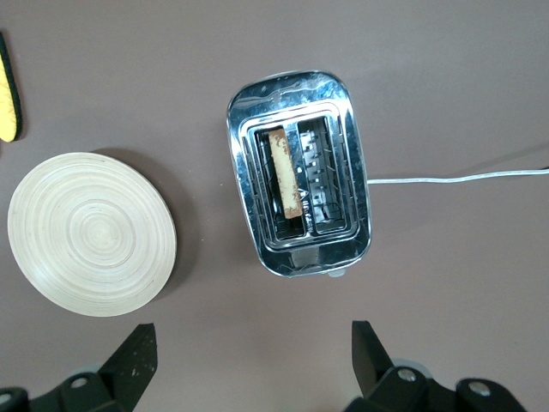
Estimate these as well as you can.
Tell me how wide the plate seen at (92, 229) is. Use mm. 302 millimetres
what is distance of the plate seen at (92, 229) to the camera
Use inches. 23.9 inches
